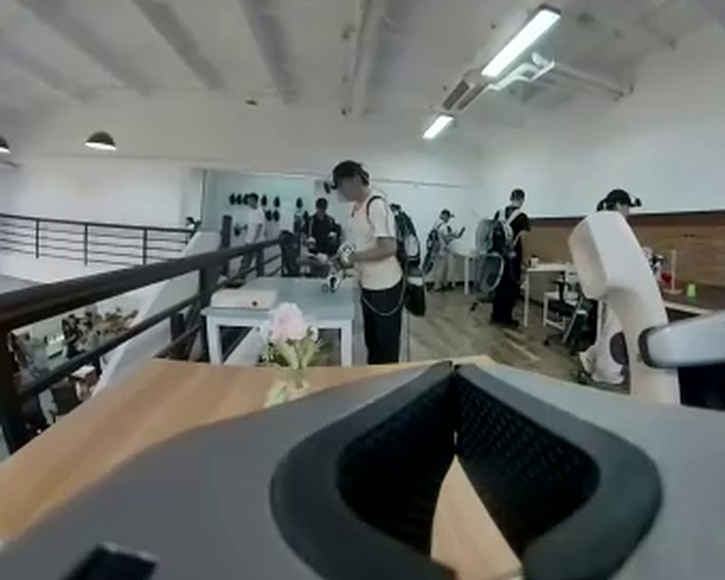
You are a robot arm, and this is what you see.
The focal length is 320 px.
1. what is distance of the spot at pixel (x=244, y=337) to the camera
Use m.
2.94 m.
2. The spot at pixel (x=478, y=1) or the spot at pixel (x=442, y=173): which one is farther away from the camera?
The spot at pixel (x=442, y=173).
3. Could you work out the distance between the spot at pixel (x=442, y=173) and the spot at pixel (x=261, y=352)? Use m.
4.52 m.
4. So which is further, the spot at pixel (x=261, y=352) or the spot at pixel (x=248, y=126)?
The spot at pixel (x=248, y=126).
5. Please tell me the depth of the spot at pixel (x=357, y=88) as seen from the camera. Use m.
4.31 m.
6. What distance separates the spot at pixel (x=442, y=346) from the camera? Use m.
3.30 m.
